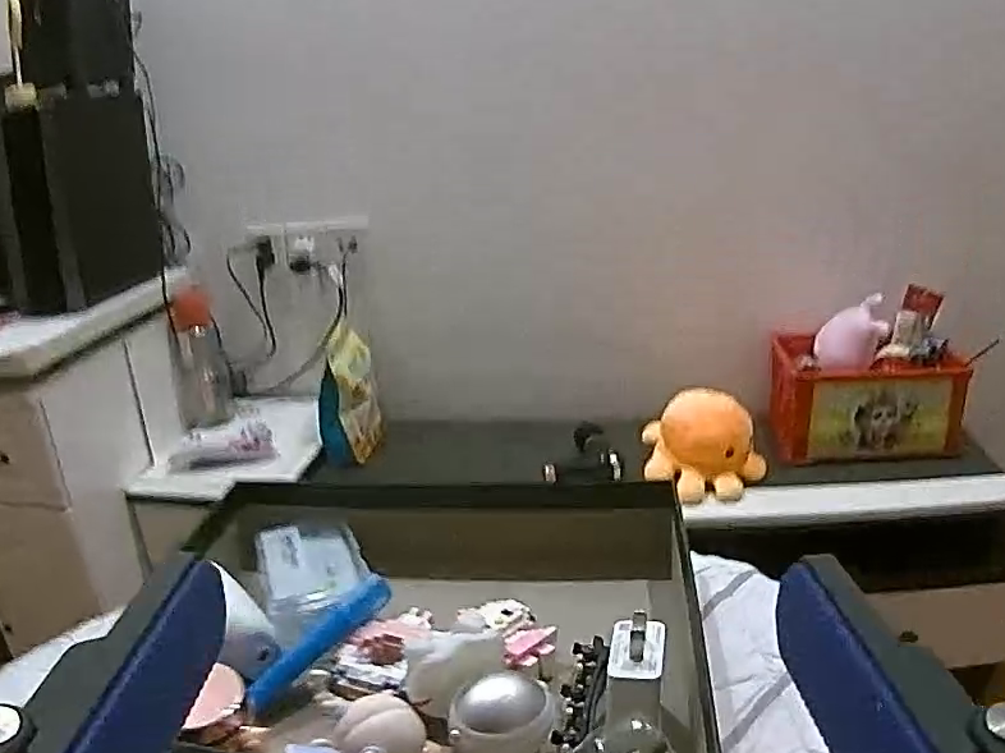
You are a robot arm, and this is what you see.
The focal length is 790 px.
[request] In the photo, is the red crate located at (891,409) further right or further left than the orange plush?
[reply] right
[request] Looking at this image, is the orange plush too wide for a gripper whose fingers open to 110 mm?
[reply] yes
